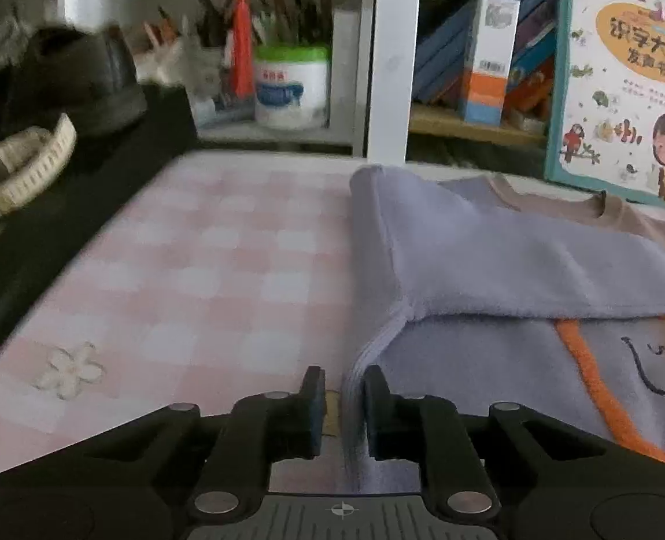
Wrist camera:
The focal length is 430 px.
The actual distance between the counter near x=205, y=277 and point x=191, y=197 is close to 4.6 inches.
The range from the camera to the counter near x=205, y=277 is 9.9 inches.
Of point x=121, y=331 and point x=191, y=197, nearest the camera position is point x=121, y=331.
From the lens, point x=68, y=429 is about 6.1 inches away.
